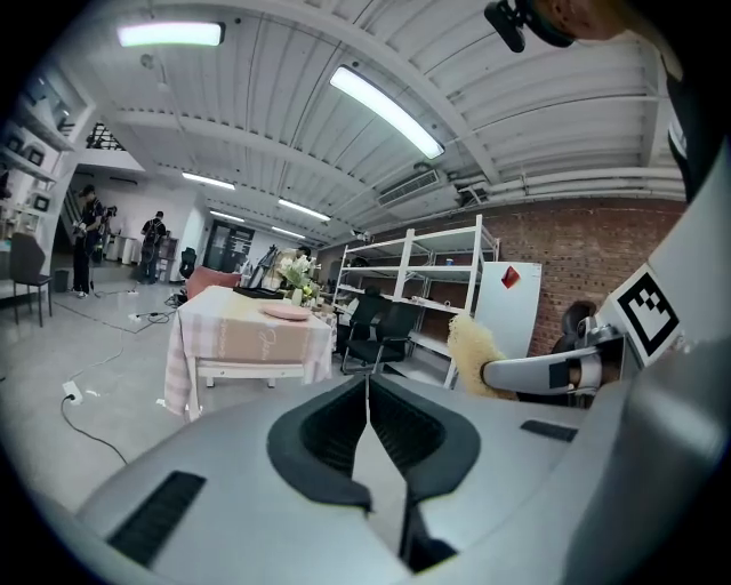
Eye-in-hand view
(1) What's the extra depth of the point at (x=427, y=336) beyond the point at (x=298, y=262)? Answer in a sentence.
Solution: The gap is 1.27 meters.
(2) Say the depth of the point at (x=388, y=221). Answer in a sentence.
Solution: It's roughly 3.82 meters from the lens.
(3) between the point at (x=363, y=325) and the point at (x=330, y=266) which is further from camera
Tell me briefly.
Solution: Farther: the point at (x=330, y=266)
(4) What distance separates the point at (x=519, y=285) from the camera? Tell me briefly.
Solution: 1.15 meters.
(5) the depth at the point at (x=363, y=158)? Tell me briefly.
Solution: 2.16 meters.
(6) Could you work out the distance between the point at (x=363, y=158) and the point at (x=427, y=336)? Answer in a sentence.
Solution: It comes to 2.69 meters.
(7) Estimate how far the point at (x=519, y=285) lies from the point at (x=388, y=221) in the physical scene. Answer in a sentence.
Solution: They're about 3.18 meters apart.
